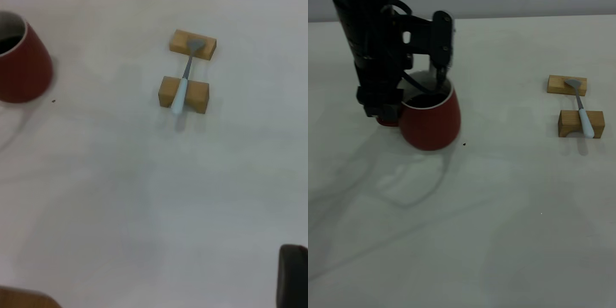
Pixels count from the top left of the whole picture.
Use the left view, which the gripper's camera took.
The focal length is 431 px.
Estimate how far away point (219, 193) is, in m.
0.495
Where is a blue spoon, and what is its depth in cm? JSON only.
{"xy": [182, 90], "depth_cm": 52.8}
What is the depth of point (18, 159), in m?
0.524
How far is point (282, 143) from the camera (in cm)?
52.9
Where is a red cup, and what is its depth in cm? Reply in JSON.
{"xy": [16, 65], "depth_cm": 51.1}
